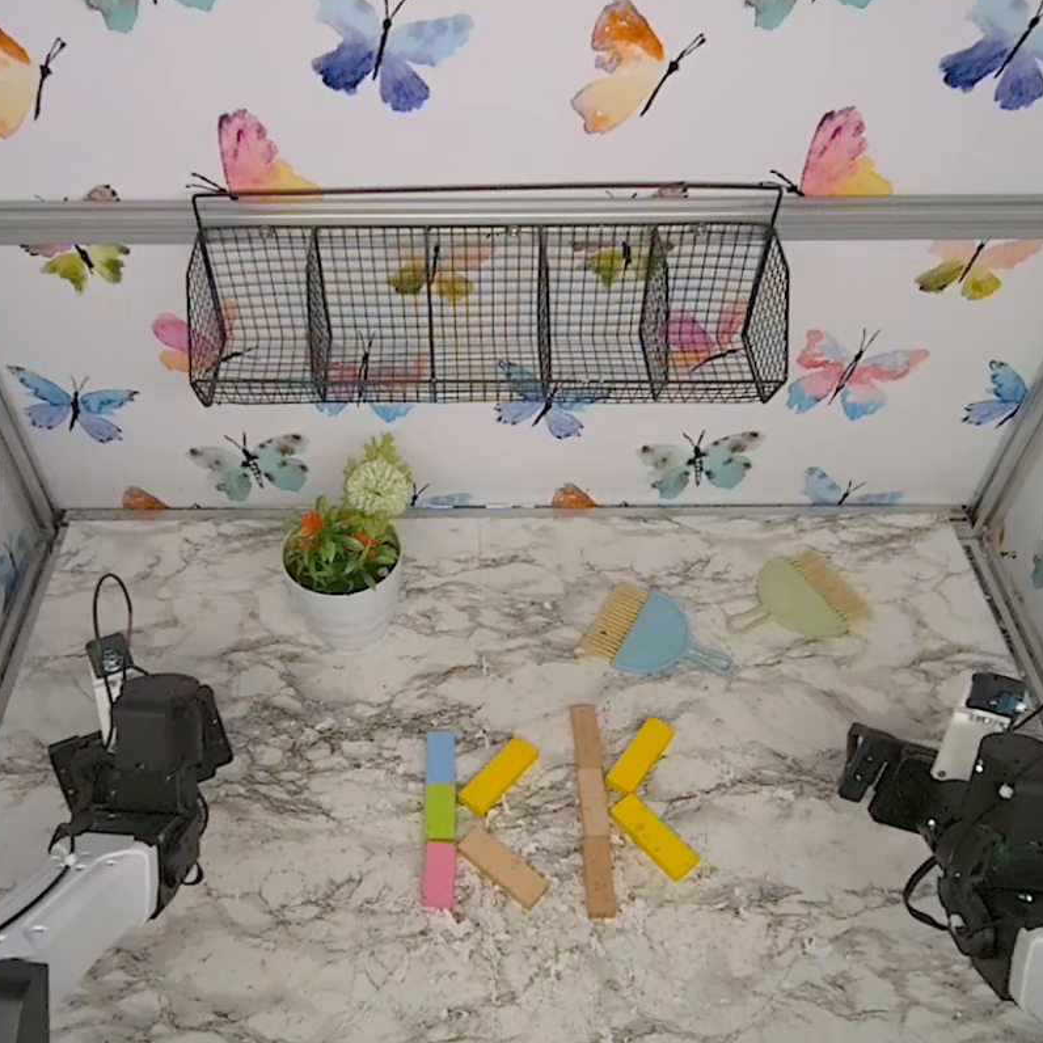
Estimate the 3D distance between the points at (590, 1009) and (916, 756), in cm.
34.9
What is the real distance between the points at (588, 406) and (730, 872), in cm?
55.0
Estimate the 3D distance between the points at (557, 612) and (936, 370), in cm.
50.5
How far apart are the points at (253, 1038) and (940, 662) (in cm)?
81.1
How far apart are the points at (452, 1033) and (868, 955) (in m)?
0.379
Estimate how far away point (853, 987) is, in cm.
87.1
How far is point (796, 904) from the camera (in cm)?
91.5
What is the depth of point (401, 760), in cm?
101.5
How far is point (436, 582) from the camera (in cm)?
116.7
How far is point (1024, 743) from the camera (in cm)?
70.1
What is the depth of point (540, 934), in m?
0.900
